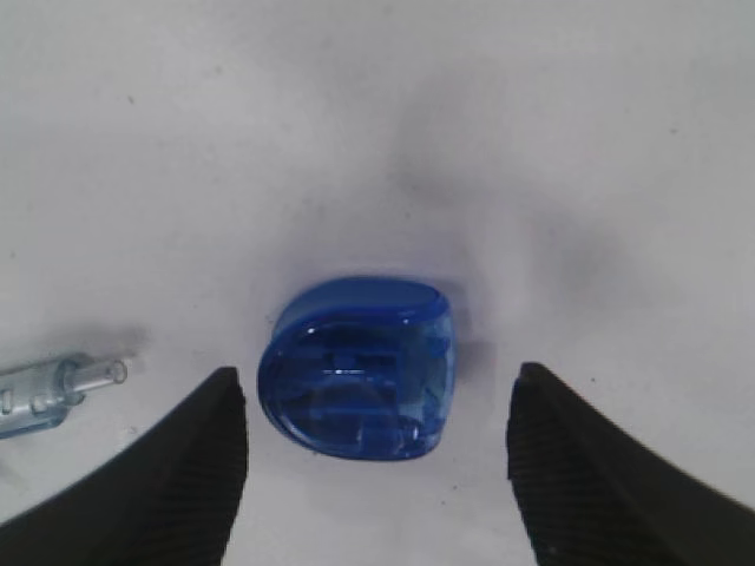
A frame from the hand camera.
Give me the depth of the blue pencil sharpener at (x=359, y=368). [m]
~0.117 m.
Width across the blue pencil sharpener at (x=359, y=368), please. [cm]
~4.1 cm.
